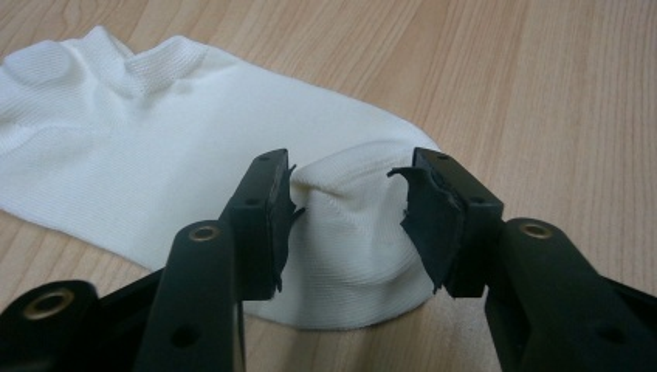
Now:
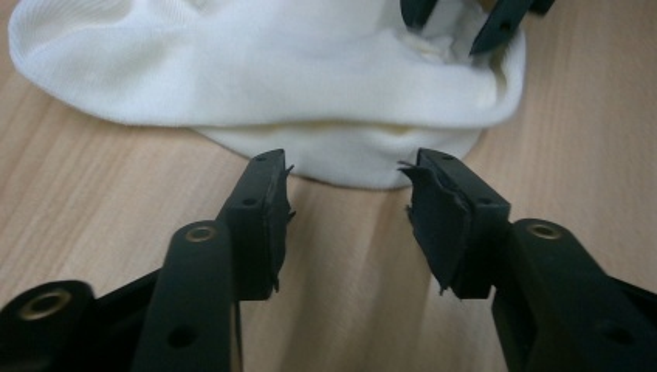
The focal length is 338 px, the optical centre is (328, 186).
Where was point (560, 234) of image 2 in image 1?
on the gripper
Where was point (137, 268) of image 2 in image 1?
hidden
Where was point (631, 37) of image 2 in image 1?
out of view
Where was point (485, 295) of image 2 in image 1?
on the gripper
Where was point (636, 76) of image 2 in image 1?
out of view
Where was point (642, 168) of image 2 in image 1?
out of view
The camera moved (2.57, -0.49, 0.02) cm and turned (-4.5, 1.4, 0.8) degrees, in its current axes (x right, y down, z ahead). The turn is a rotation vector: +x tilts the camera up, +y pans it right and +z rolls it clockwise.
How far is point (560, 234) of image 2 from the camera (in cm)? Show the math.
In image 1: it moves with the camera, so can't triangulate
Depth ≈ 6.7 cm
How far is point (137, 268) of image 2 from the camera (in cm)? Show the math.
In image 1: hidden, so can't triangulate
Depth ≈ 10.3 cm
